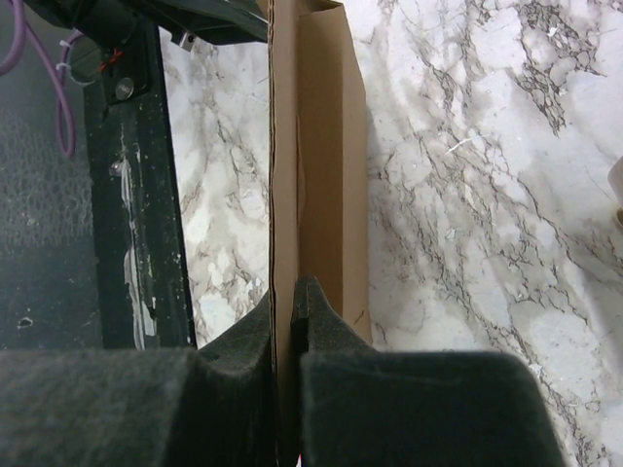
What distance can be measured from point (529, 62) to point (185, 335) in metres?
0.42

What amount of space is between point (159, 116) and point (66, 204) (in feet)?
0.58

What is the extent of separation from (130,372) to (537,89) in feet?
1.24

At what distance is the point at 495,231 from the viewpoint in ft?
1.04

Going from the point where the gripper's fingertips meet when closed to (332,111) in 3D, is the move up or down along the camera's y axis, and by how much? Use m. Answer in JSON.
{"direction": "up", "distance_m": 0.076}

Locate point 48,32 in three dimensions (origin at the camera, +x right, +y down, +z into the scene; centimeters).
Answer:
(-39.3, -30.1, 56.2)

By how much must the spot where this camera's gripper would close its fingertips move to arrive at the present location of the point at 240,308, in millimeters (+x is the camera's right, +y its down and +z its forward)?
(-67, 57, 244)

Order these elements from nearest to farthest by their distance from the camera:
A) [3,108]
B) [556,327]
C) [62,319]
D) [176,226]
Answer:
[556,327]
[176,226]
[62,319]
[3,108]

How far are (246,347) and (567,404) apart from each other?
309 millimetres

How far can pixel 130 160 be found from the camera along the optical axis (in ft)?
1.55

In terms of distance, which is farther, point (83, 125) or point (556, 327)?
point (83, 125)

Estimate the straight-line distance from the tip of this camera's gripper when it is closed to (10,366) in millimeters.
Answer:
118

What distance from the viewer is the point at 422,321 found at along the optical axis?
0.33 meters

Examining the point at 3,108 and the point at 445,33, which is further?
the point at 3,108

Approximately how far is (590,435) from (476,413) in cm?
34.0

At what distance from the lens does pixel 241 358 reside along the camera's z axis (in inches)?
2.85

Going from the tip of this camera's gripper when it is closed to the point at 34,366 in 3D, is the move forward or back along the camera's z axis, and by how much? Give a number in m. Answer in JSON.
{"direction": "back", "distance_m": 0.116}

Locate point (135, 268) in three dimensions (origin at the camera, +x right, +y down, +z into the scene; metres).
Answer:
(-0.208, 0.038, 0.448)

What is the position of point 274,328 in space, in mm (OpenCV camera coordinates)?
(-9, 22, 92)

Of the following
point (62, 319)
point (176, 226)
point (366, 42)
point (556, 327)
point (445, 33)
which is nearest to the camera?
point (556, 327)

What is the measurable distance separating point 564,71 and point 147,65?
0.46 meters

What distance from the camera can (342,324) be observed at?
0.10 metres

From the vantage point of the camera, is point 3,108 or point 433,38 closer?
point 433,38

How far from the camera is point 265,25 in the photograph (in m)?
0.28

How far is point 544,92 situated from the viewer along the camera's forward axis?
319mm

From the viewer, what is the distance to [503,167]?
32.2 cm

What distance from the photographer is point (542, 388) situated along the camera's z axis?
292 mm
